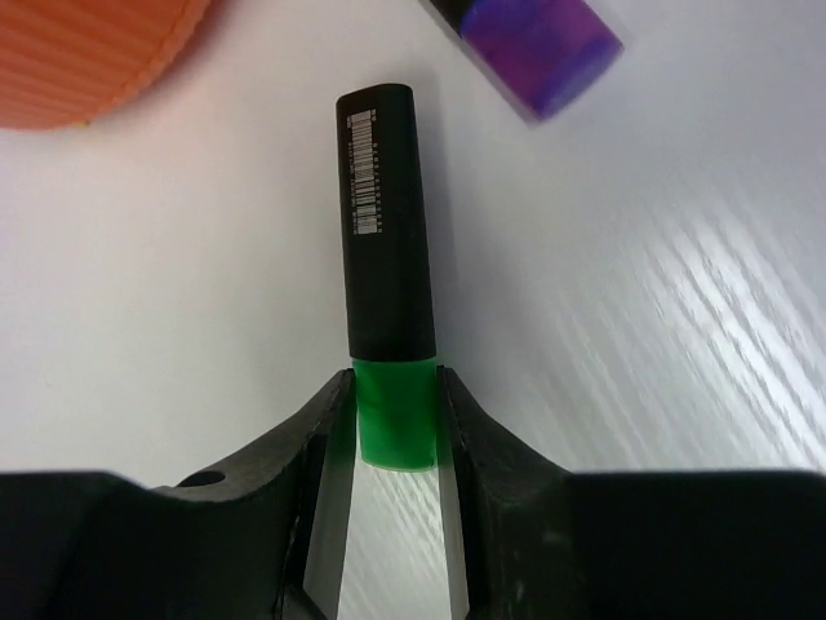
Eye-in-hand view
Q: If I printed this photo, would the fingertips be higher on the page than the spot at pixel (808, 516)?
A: yes
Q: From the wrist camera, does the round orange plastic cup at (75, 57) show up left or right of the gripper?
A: left
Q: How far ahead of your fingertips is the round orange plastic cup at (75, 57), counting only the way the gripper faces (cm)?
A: 5.4 cm
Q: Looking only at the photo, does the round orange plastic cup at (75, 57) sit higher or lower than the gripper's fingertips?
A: higher
